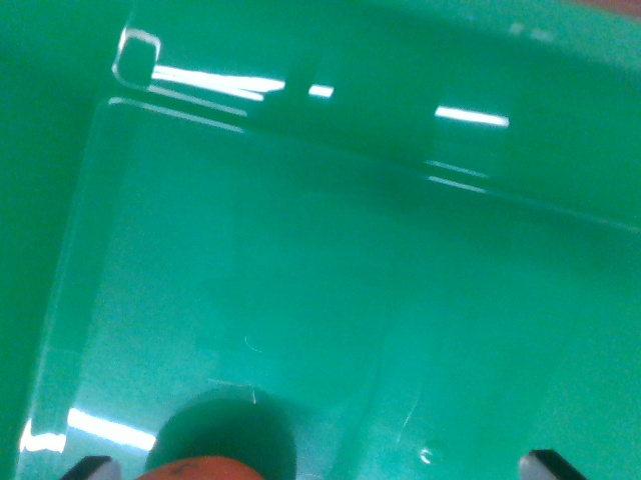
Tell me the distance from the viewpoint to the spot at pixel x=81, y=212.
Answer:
25.9 cm
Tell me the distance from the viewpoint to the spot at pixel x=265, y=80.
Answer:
20.9 cm
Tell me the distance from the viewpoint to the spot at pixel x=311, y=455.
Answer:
26.7 cm
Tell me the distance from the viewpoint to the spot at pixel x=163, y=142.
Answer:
25.8 cm
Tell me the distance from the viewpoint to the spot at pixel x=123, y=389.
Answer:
26.4 cm
